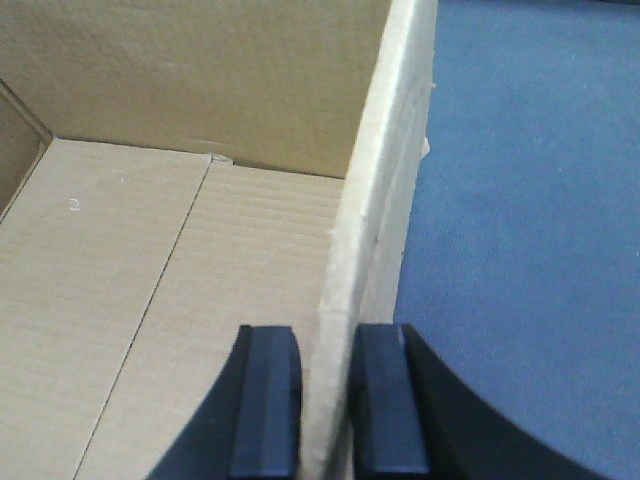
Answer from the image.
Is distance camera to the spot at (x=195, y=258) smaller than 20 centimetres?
No
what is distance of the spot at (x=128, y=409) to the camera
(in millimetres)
280 millimetres
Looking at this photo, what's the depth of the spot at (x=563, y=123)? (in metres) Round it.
0.61 metres
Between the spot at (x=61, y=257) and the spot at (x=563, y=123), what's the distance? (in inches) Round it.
22 inches
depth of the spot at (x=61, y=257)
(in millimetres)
343 millimetres
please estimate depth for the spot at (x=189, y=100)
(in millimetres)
310 millimetres
